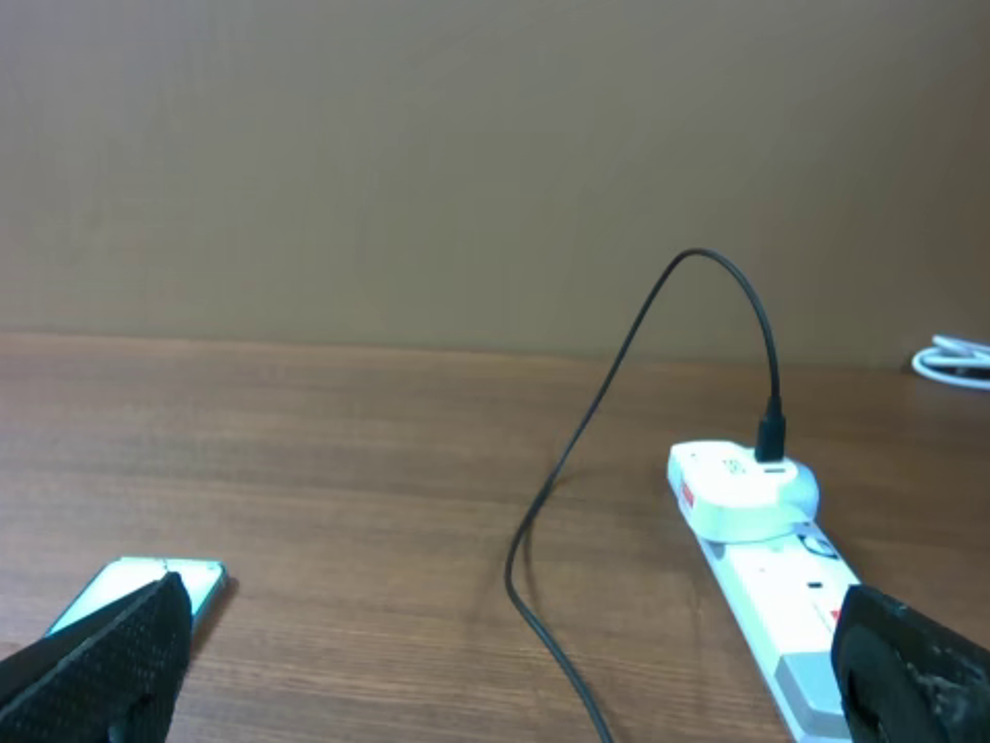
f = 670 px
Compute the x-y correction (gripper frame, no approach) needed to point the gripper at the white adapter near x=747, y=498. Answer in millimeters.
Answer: right 121; down 135
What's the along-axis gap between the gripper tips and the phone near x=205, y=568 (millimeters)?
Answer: 211
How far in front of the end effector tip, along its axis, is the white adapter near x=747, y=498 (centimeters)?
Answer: 21.8
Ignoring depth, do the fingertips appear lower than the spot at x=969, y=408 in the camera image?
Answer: yes
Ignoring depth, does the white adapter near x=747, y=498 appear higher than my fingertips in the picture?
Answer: yes
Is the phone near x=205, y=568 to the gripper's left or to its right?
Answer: left
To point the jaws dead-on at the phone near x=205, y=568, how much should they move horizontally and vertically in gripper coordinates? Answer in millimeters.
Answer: left 169; down 178
